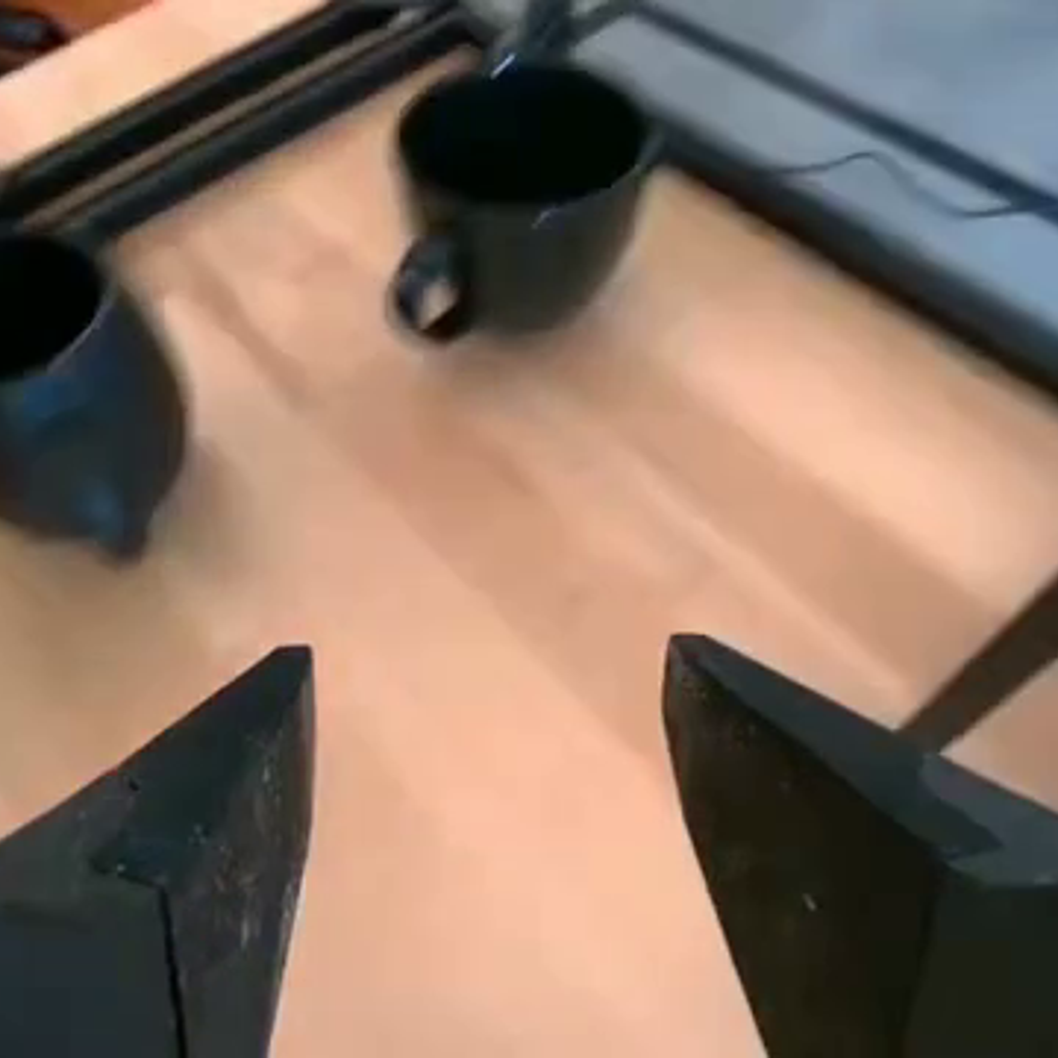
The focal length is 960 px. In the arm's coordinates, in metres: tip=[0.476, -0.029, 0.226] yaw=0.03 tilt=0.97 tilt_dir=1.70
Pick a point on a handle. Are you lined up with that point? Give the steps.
Handle: pixel (430, 265)
Spot straight below the gripper: (545, 1003)
Error right in the picture ≈ -0.023 m
Error up in the picture ≈ 0.270 m
Picture right, in the arm's axes = (cos(yaw), sin(yaw)) = (cos(0.03), sin(0.03)) = (1.000, 0.030)
Picture up, in the arm's axes = (-sin(yaw), cos(yaw)) = (-0.030, 1.000)
Move = error right × picture right + error up × picture up = -0.023 × (1.000, 0.030) + 0.270 × (-0.030, 1.000) = (-0.031, 0.269) m
Target = tip + move = (0.476, -0.029) + (-0.031, 0.269) = (0.445, 0.240) m
Distance to move = √((-0.031)² + 0.269²) = 0.271 m
Lined up (within 0.02 m)? 0.271 ≥ 0.02, so no
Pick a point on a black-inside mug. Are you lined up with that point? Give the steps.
Black-inside mug: pixel (36, 407)
Spot straight below the gripper: (545, 1003)
Error right in the picture ≈ -0.155 m
Error up in the picture ≈ 0.172 m
Picture right, in the arm's axes = (cos(yaw), sin(yaw)) = (cos(0.03), sin(0.03)) = (1.000, 0.030)
Picture up, in the arm's axes = (-sin(yaw), cos(yaw)) = (-0.030, 1.000)
Move = error right × picture right + error up × picture up = -0.155 × (1.000, 0.030) + 0.172 × (-0.030, 1.000) = (-0.160, 0.167) m
Target = tip + move = (0.476, -0.029) + (-0.160, 0.167) = (0.316, 0.138) m
Distance to move = √((-0.160)² + 0.167²) = 0.231 m
Lined up (within 0.02 m)? 0.231 ≥ 0.02, so no
